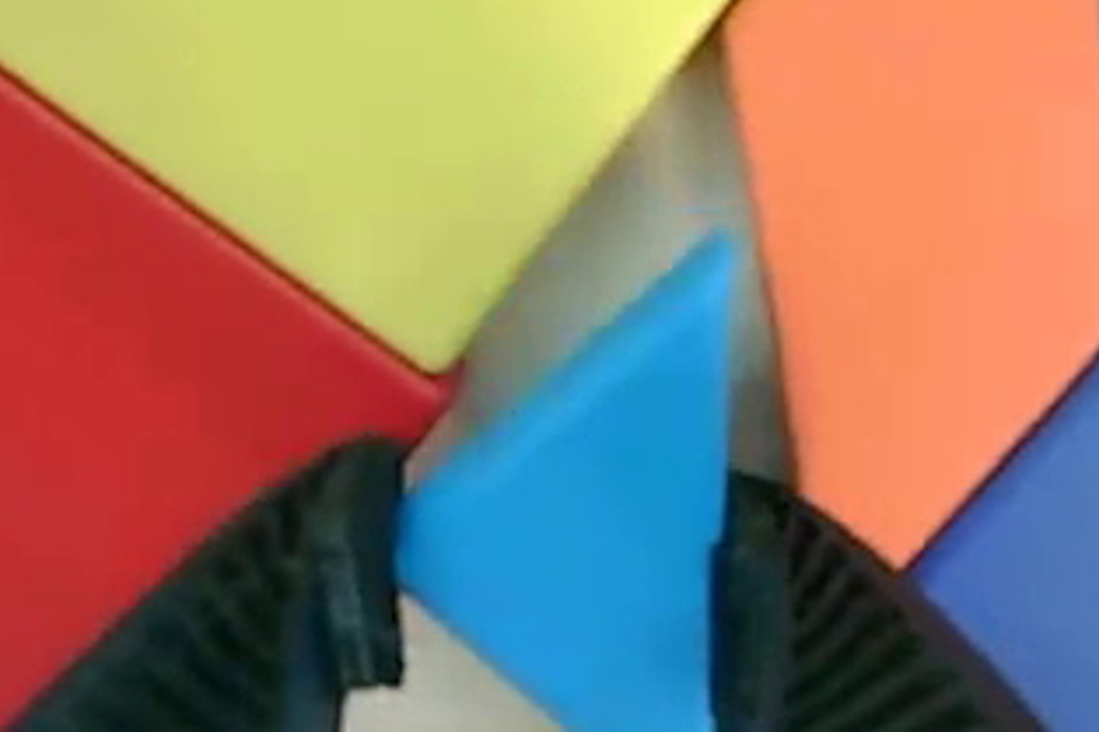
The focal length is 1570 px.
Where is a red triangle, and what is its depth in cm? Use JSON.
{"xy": [78, 373], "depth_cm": 11.8}
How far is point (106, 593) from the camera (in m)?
0.124
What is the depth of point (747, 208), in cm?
11.8
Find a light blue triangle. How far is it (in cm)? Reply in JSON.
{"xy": [561, 537], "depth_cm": 11.2}
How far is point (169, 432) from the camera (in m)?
0.119
